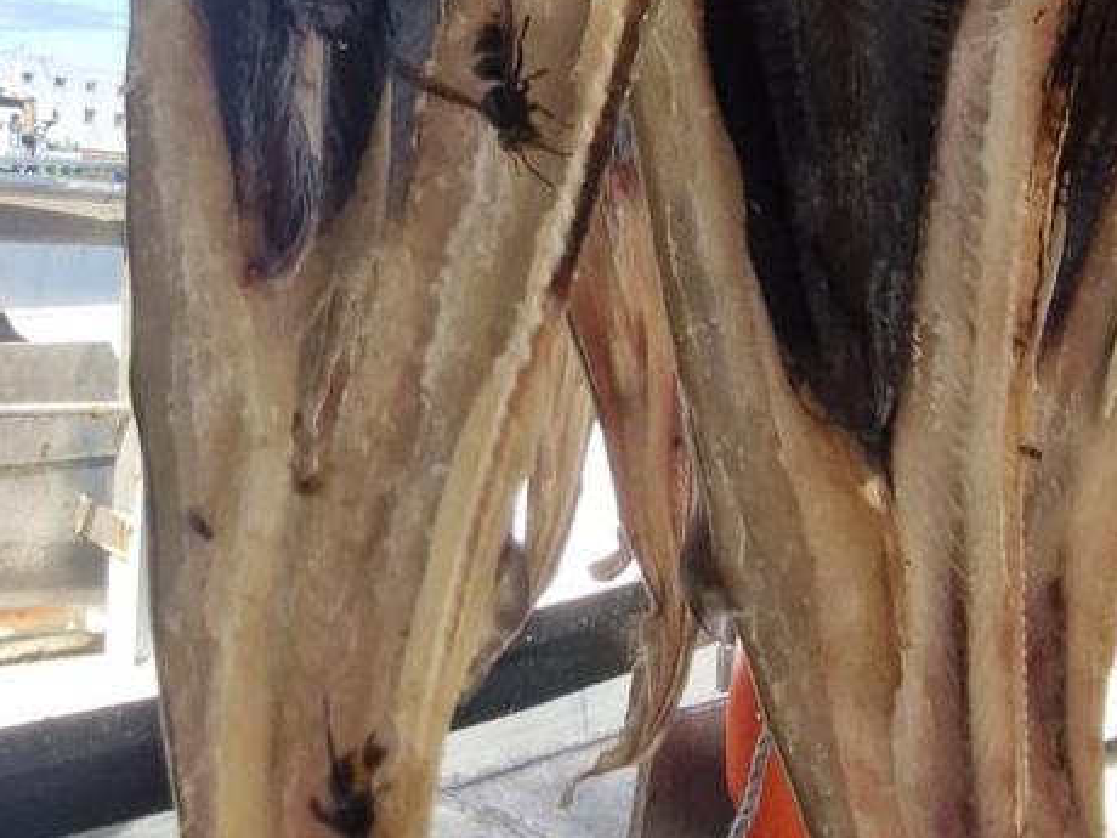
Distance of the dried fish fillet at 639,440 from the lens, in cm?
142.5 centimeters
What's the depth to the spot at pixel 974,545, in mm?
1136 millimeters
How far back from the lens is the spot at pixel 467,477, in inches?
41.7 inches
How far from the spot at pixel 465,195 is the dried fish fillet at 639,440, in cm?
42.2 centimeters
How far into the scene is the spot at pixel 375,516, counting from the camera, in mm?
1063 millimeters
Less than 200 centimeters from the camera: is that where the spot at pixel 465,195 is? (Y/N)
Y
